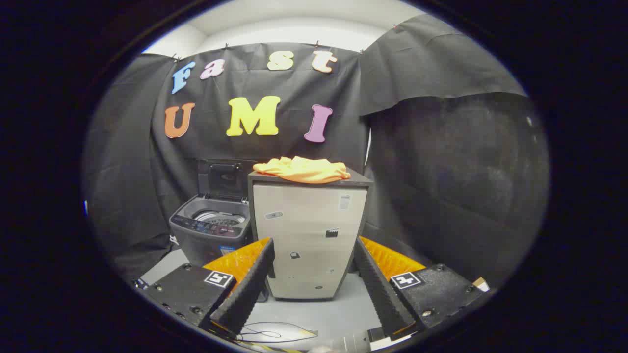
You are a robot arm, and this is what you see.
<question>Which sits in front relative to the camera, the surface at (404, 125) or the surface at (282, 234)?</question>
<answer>The surface at (282, 234)</answer>
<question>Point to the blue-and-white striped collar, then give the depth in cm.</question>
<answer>Not visible</answer>
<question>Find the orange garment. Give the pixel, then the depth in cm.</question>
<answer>(302, 169), 44.8 cm</answer>
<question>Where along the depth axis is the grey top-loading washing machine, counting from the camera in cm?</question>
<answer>42.5 cm</answer>
